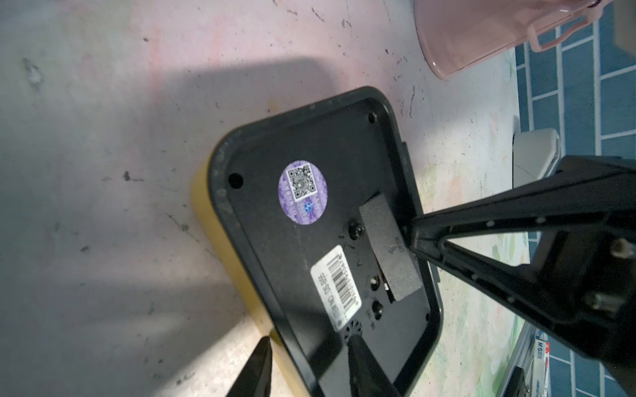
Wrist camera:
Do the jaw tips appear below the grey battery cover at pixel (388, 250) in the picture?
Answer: yes
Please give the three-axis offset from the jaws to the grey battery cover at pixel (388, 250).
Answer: 4 cm to the right / 1 cm up / 4 cm forward
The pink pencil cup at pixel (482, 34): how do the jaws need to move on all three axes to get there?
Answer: 14 cm to the right / 13 cm up / 15 cm forward
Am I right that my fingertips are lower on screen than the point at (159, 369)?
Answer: no
